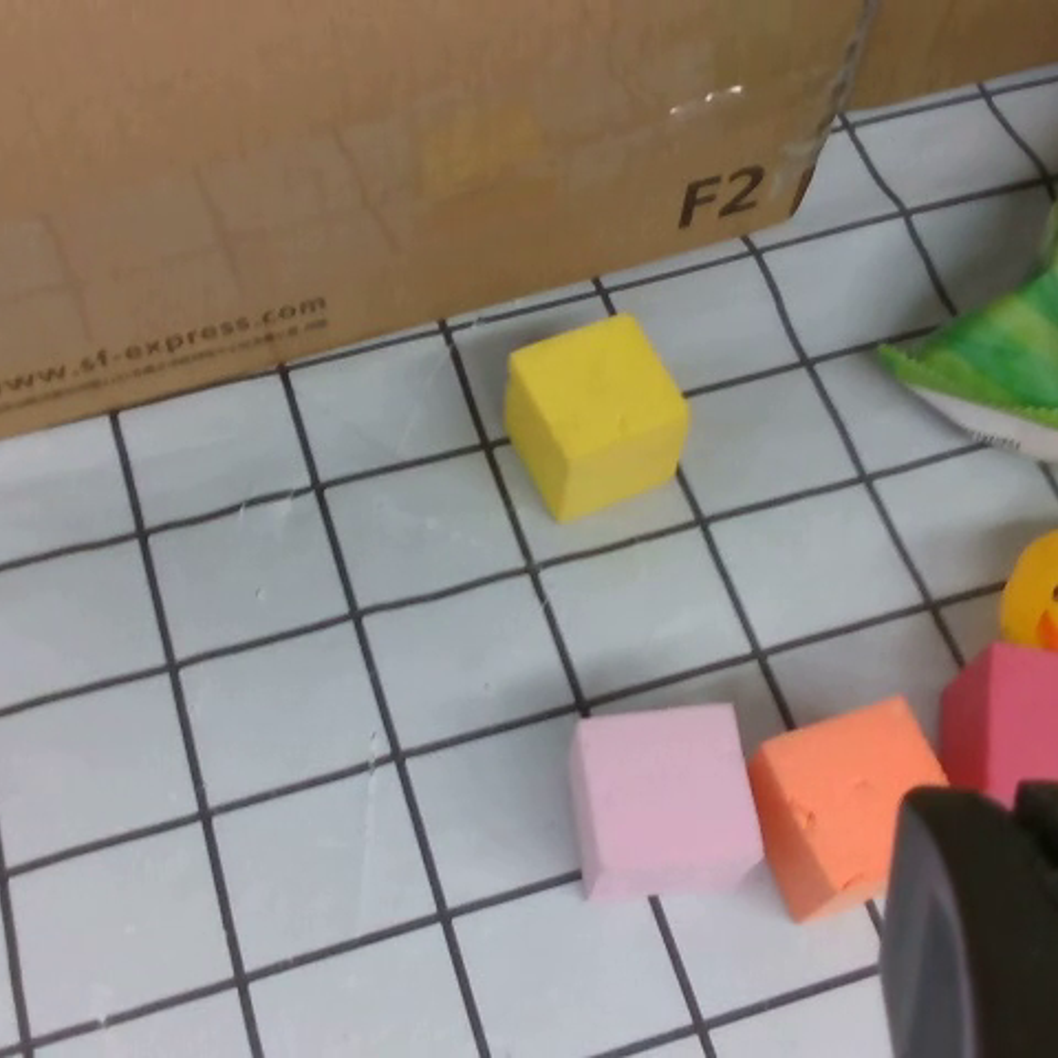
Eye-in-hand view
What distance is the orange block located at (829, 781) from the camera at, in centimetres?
30.5 centimetres
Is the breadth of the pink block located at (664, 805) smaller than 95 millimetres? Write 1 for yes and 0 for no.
1
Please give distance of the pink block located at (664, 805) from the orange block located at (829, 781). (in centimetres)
3.9 centimetres
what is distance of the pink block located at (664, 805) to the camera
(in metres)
0.299 metres
